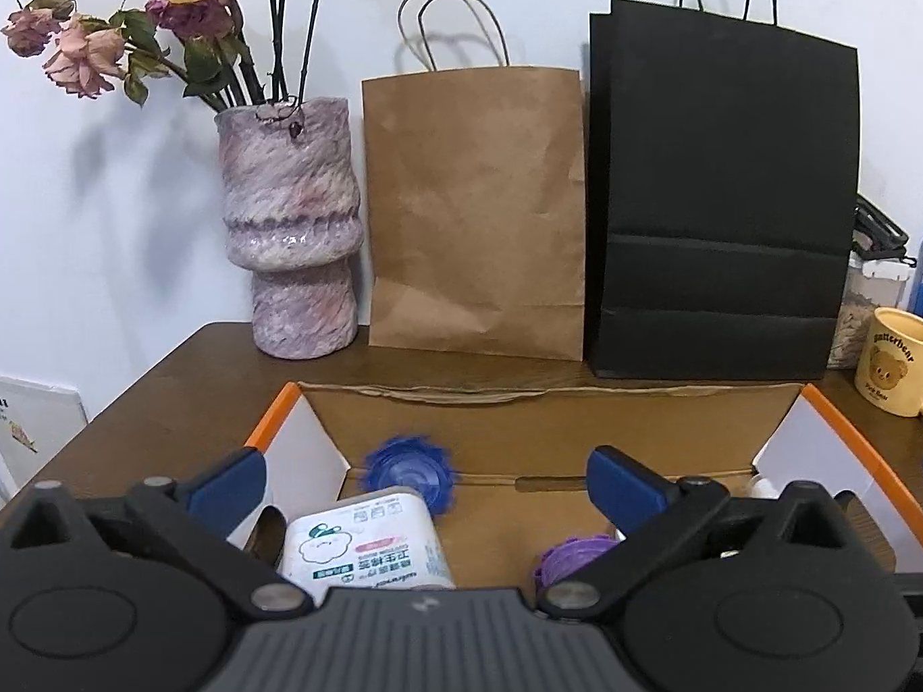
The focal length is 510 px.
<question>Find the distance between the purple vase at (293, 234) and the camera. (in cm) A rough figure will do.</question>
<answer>The purple vase at (293, 234) sits about 42cm away.</answer>
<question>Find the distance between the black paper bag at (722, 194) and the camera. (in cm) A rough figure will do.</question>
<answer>The black paper bag at (722, 194) sits about 36cm away.</answer>
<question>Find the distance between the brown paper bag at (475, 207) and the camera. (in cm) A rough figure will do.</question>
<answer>The brown paper bag at (475, 207) sits about 45cm away.</answer>
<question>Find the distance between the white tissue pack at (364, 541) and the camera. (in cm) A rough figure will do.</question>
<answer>The white tissue pack at (364, 541) sits about 18cm away.</answer>
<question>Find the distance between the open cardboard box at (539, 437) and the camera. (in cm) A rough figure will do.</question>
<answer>The open cardboard box at (539, 437) sits about 29cm away.</answer>
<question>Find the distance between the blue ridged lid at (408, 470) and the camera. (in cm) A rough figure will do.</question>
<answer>The blue ridged lid at (408, 470) sits about 28cm away.</answer>
